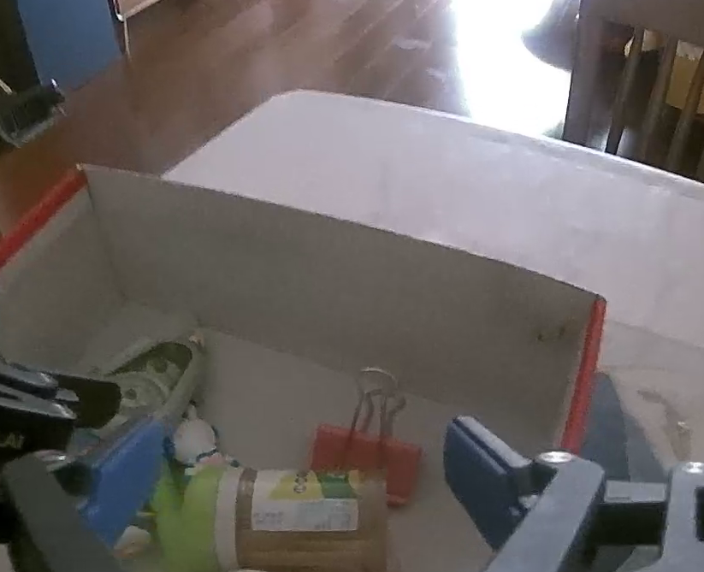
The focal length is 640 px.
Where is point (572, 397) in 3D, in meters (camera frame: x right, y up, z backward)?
(0.082, -0.041, -0.224)

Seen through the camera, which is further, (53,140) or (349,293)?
(53,140)

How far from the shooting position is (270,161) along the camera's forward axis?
51.1cm

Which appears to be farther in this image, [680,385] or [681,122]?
[681,122]

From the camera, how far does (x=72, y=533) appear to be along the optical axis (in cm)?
6.9

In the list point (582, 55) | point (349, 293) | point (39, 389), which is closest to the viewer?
point (39, 389)

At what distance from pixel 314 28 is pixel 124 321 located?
236.7 centimetres

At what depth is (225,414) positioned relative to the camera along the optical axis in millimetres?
340

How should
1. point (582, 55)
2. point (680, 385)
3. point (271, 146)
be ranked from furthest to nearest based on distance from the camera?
point (582, 55) > point (271, 146) > point (680, 385)

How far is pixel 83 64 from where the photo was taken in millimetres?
2144

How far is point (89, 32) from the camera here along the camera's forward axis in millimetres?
2105

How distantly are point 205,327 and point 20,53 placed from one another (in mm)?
2025

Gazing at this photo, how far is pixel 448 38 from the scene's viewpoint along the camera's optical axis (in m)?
2.40

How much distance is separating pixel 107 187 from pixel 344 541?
0.734 ft

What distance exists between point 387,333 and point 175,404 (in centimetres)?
11.4

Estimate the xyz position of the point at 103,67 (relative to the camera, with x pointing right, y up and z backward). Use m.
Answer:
(-0.962, 0.854, -2.246)

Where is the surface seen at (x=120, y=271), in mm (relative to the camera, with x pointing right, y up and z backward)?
(-143, 9, -376)

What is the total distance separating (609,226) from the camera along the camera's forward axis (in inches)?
17.49

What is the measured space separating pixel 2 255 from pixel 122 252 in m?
0.09

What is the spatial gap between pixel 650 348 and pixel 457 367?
5.65 inches

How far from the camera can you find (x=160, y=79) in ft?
7.28

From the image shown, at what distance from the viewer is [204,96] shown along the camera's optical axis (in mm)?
2125

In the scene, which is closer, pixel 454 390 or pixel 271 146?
pixel 454 390
